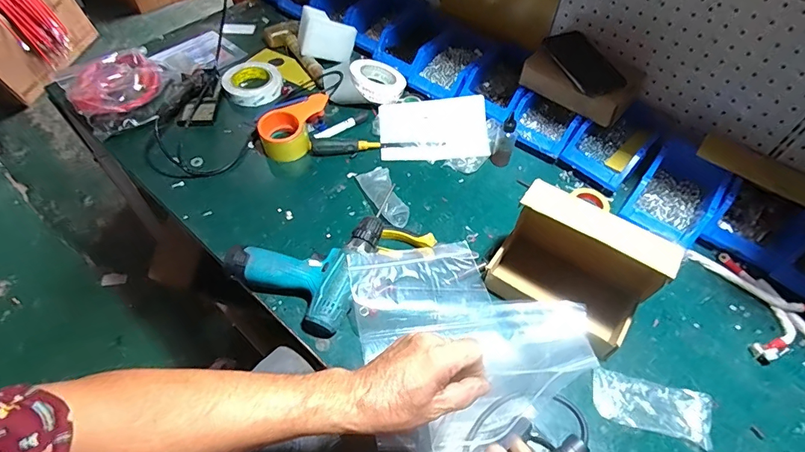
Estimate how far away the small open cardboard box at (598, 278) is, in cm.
59.5
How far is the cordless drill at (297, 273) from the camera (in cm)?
65.6
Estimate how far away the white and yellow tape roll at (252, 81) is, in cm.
91.6
